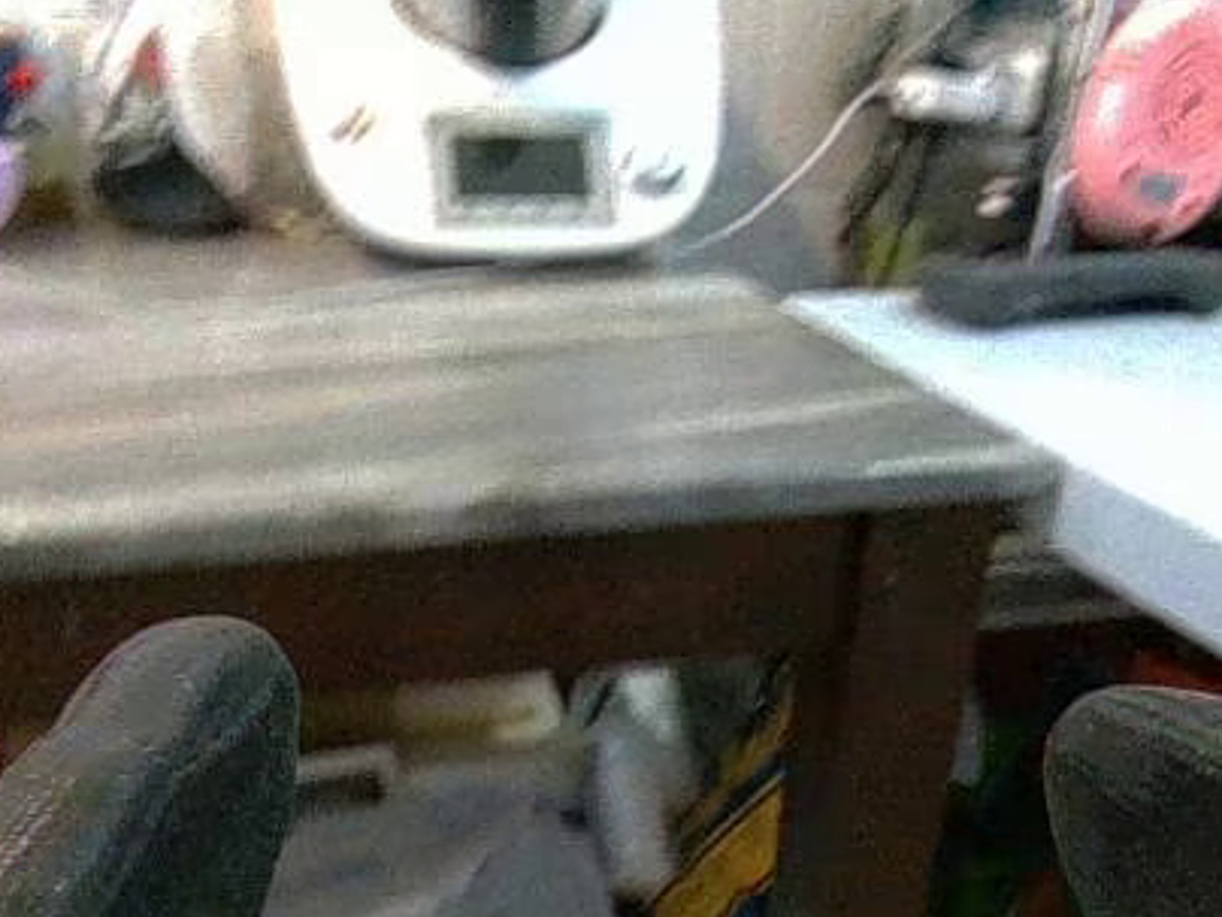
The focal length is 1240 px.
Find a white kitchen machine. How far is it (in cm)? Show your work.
Position in the image: (503, 68)
Endpoints: (285, 81), (721, 81)
Span in pixels = 721 - 285 = 436 px
True span: about 28.4 cm
Distance from the camera = focal length * true span / span in pixels = 1240 * 28.4 / 436 = 80.8 cm
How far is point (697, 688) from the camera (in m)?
1.14
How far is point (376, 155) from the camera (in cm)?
77.8
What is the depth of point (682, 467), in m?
0.48
